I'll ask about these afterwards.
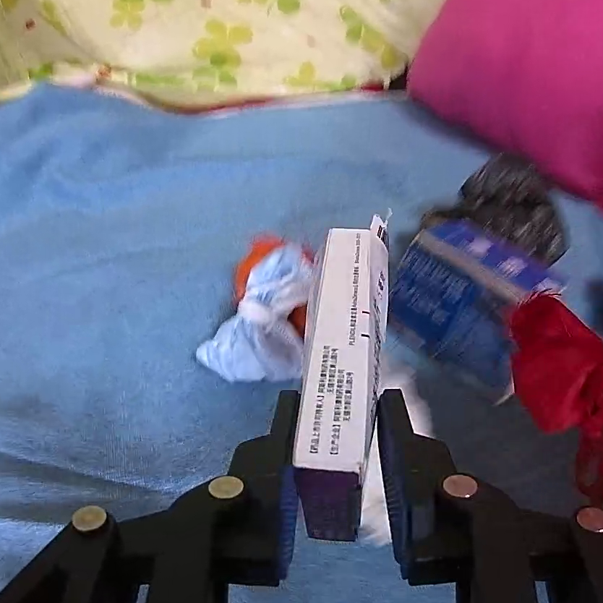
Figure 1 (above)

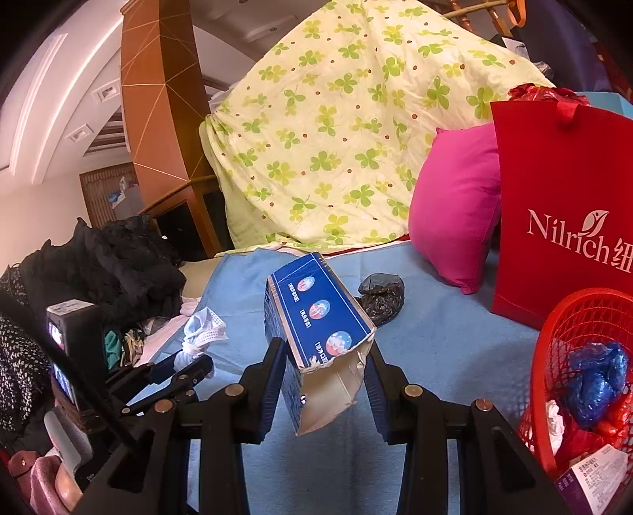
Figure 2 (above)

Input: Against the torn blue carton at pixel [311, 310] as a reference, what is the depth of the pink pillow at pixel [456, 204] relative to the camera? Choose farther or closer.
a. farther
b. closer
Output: a.
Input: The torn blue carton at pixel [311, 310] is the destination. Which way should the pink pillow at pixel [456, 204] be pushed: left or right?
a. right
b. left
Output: b.
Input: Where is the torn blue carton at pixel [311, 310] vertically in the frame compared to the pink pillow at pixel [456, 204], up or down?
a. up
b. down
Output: b.
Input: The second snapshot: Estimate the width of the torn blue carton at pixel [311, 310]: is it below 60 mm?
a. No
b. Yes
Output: b.
